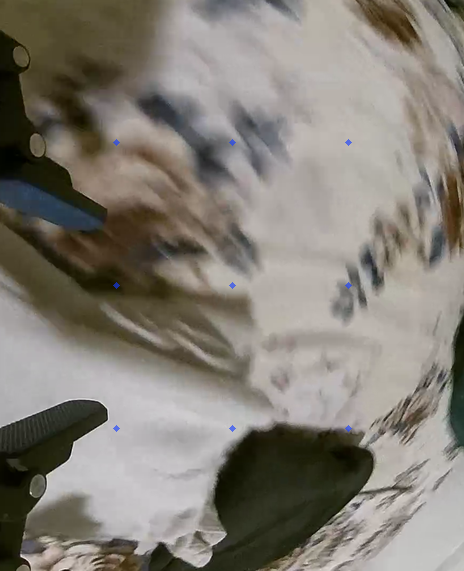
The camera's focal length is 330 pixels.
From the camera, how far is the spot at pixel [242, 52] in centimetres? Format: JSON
{"value_cm": 18.8}
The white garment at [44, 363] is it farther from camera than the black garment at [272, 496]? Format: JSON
{"value": false}
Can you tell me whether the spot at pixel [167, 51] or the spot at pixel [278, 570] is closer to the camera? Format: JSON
{"value": "spot at pixel [167, 51]"}
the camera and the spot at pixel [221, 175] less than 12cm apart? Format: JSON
{"value": false}
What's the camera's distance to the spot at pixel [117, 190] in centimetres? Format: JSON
{"value_cm": 18.3}
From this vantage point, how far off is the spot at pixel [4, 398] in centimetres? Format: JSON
{"value_cm": 17.6}
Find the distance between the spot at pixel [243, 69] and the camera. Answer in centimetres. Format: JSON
{"value_cm": 19.2}
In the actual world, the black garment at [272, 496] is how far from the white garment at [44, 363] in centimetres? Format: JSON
{"value_cm": 27.9}
